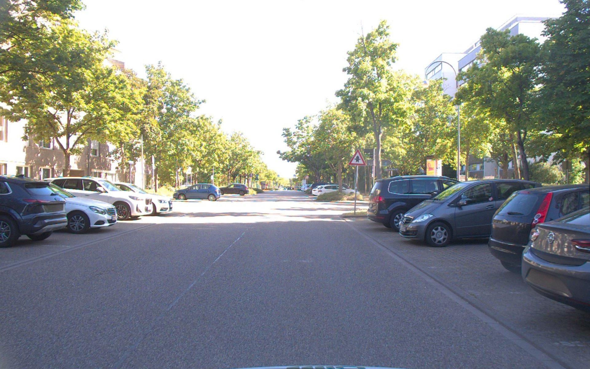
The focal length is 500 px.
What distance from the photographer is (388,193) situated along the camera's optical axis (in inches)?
645

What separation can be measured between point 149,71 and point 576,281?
43.6 metres

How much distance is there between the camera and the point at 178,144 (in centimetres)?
4345

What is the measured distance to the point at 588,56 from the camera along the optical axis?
18.4 m

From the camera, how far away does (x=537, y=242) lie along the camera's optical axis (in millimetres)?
5769

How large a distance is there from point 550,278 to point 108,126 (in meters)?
24.1

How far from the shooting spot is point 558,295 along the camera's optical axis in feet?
16.6

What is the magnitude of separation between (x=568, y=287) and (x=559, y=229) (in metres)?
0.59

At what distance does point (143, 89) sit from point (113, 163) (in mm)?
15030

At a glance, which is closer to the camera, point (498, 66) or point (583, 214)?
point (583, 214)

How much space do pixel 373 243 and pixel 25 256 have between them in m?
8.29

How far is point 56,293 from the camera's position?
22.8 ft

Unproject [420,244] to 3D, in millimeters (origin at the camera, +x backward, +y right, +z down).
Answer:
(-12643, 3064, 1536)

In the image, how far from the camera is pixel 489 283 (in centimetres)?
786

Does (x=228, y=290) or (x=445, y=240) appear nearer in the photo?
(x=228, y=290)

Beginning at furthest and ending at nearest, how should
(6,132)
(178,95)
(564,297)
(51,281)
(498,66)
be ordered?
(178,95) > (6,132) > (498,66) > (51,281) > (564,297)

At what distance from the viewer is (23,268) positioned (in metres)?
9.09

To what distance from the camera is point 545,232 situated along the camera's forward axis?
5525mm

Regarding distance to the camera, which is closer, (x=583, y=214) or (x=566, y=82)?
(x=583, y=214)

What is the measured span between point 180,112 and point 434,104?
2436 cm

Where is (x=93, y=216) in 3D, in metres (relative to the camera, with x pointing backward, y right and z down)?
(-14.63, -6.10, 0.99)

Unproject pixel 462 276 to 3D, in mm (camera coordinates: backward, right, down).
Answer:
(-8481, 2788, 1543)

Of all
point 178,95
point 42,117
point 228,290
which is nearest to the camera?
point 228,290
